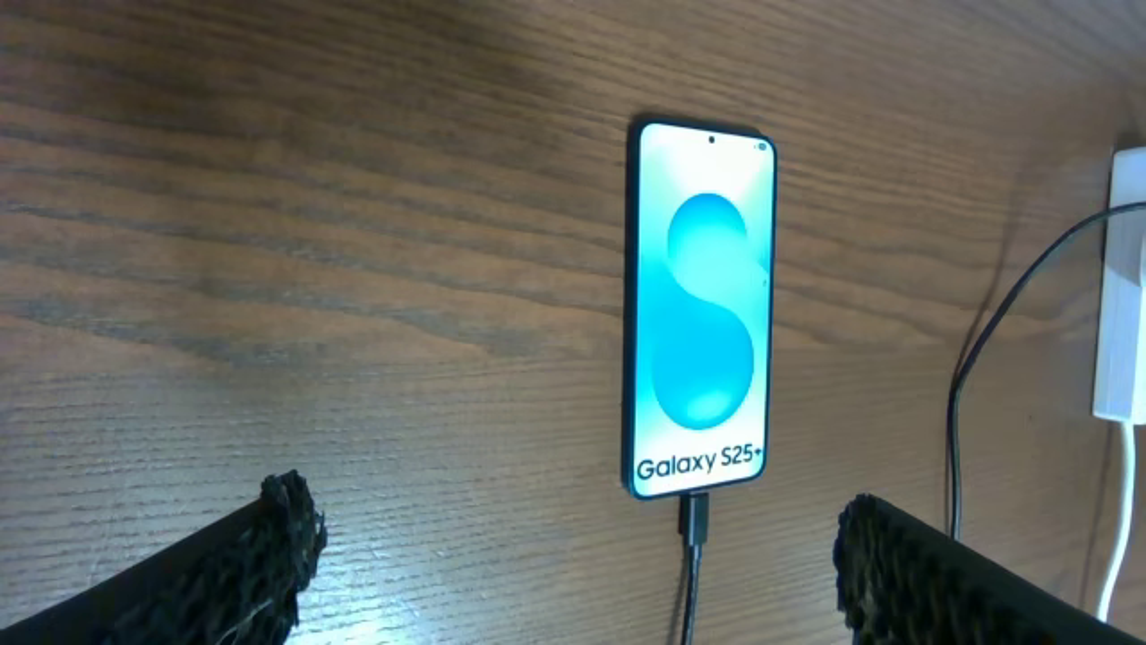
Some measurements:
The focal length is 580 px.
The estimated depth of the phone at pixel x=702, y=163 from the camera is 246 mm.
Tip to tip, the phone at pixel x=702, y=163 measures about 157 mm.
